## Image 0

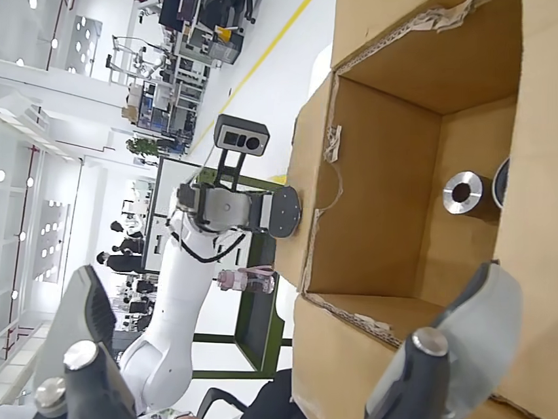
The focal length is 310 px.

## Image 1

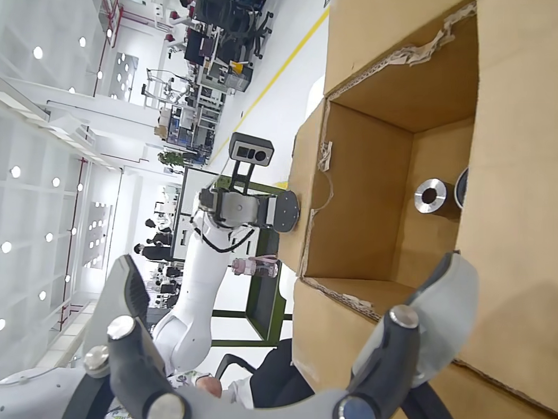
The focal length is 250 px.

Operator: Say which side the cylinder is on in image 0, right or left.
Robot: right
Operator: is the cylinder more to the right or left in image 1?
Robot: right
